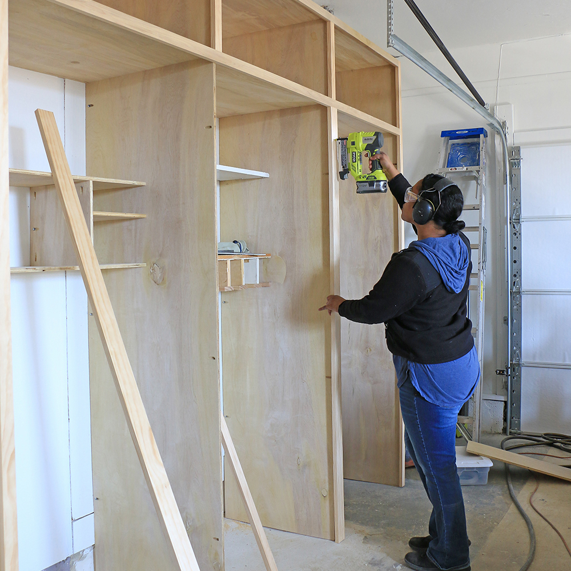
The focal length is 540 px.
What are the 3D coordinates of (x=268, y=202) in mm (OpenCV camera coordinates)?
(-84, -413, 2713)

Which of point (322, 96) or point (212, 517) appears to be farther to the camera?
point (322, 96)

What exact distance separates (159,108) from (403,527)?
2.31 metres

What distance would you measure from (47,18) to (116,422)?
142 cm

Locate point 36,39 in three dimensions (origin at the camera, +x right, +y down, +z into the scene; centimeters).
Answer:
(-77, -76, 167)

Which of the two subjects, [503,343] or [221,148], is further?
[503,343]

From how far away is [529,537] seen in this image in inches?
104

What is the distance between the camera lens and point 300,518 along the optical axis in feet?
8.86

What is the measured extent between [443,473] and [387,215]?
1550 millimetres

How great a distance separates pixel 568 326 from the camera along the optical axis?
4.20 meters

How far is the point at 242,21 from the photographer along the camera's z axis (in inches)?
96.2

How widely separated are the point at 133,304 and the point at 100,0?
105 cm

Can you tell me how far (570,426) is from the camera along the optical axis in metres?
4.22

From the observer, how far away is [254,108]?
2631 millimetres

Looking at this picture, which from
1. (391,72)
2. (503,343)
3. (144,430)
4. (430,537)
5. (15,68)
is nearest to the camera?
(144,430)

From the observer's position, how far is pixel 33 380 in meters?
2.00

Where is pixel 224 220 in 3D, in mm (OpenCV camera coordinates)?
(-321, -339, 2828)

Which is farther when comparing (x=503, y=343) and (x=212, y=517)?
(x=503, y=343)

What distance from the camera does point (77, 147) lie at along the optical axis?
2.13 metres

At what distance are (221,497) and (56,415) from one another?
28.2 inches

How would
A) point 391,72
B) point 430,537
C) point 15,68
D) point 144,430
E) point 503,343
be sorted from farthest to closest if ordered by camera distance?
point 503,343
point 391,72
point 430,537
point 15,68
point 144,430

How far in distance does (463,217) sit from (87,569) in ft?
11.9

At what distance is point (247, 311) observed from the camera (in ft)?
9.11
